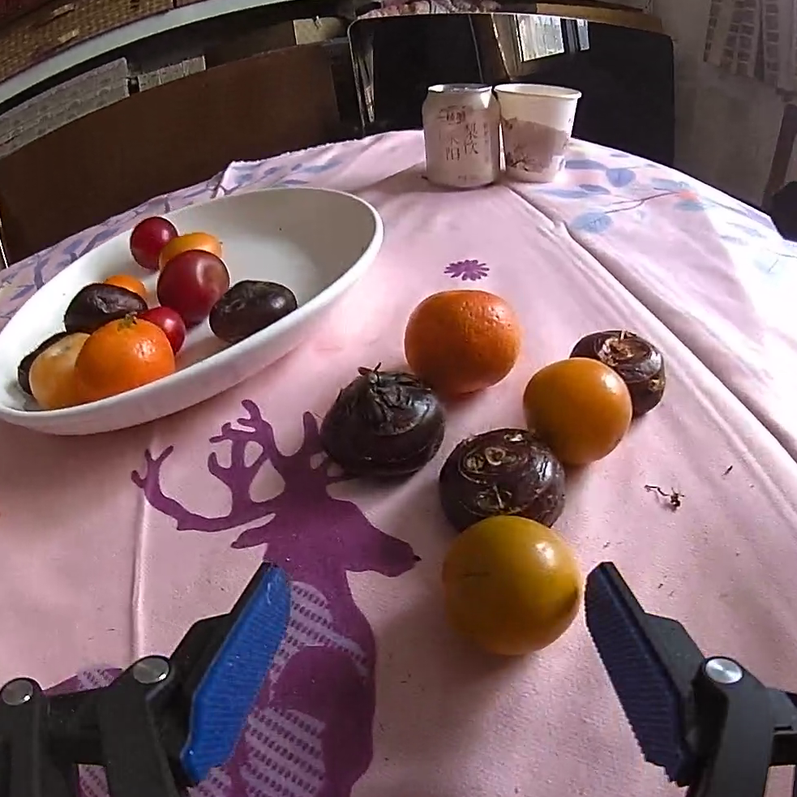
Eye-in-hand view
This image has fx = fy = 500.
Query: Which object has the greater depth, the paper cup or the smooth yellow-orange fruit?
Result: the paper cup
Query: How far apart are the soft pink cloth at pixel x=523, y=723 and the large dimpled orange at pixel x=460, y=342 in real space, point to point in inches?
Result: 5.1 inches
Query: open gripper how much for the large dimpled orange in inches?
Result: 1.8 inches
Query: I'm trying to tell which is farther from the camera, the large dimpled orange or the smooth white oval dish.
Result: the smooth white oval dish
